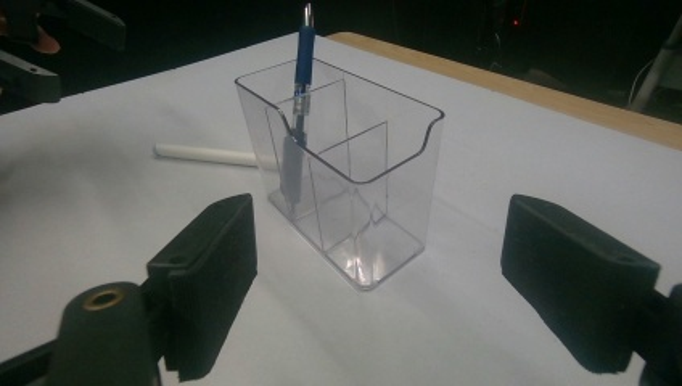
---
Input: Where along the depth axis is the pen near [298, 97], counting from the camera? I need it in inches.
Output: 8.5
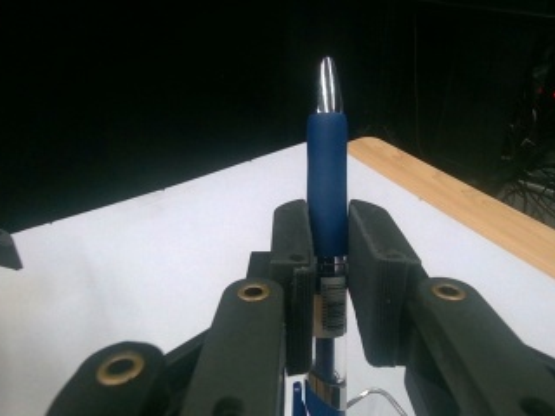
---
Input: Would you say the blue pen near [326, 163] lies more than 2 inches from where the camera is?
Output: Yes
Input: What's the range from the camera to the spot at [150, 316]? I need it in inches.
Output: 12.7
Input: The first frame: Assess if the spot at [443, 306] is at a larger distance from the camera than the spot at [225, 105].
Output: No
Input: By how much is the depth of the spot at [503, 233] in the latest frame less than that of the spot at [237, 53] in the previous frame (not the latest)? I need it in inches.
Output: 6.8
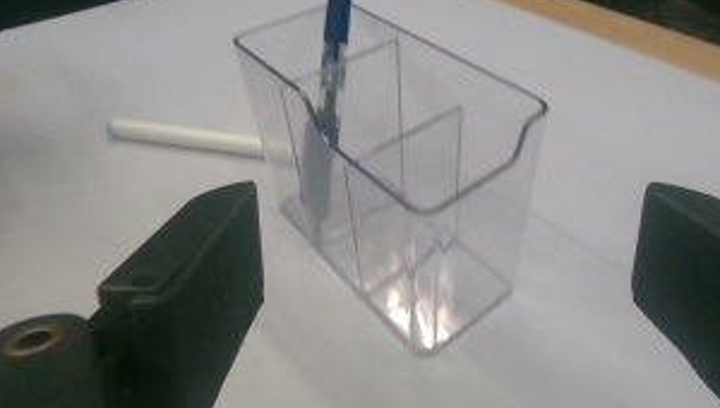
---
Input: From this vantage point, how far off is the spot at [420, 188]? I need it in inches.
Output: 8.8
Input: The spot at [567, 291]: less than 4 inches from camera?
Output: No
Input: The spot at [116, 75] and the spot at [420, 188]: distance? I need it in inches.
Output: 12.4
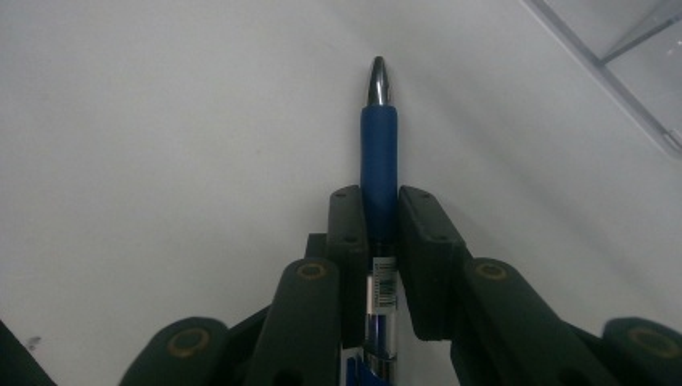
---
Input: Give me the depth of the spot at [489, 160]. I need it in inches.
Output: 4.4
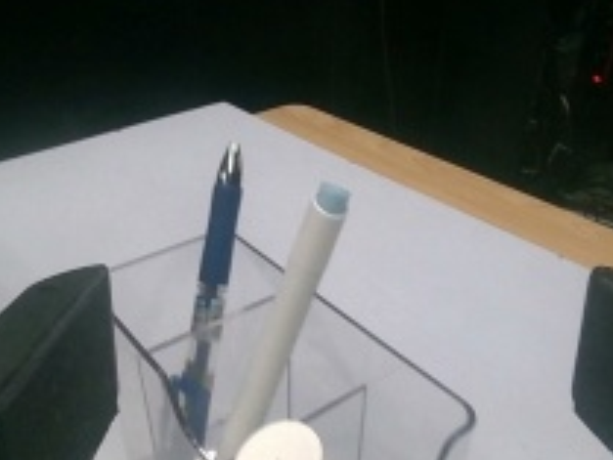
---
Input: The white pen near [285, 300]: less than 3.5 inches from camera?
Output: No
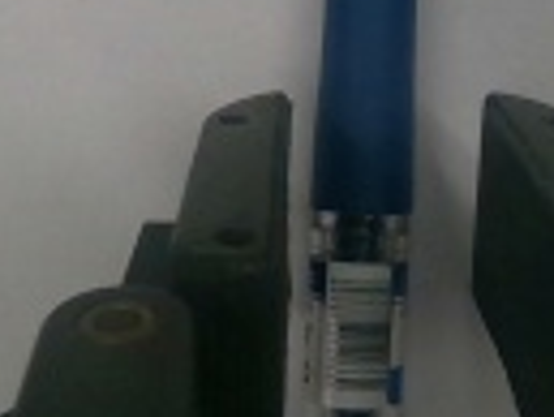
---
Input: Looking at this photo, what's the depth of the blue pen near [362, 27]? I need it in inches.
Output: 4.2
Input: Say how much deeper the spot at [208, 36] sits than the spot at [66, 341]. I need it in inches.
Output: 2.0
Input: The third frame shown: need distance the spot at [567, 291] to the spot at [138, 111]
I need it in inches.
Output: 12.3
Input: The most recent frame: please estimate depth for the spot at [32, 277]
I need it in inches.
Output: 4.8
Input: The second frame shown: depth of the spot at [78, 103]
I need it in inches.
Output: 24.2
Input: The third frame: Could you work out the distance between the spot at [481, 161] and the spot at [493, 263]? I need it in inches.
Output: 1.7
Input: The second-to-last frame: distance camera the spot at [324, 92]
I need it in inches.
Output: 53.2
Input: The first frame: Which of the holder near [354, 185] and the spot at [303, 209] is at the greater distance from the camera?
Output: spot at [303, 209]
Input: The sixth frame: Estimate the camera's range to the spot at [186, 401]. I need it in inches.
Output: 2.4
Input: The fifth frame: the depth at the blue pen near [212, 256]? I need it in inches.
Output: 9.5
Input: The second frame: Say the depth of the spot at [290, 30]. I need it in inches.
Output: 32.9
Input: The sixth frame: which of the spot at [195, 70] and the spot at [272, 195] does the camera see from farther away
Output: spot at [195, 70]
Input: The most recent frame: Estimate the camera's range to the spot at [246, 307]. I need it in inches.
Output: 2.8
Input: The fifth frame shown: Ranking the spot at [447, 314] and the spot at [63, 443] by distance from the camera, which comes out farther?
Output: spot at [447, 314]
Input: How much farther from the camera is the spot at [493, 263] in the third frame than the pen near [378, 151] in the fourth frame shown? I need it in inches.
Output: 4.9
